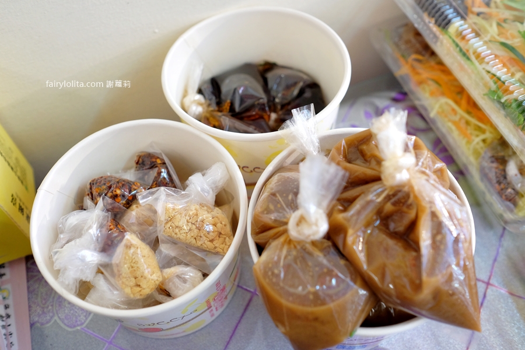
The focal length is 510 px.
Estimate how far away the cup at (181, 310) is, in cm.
36.5
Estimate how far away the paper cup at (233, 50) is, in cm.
42.4
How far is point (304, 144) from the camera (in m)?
0.300
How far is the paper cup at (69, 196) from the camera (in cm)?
36.5
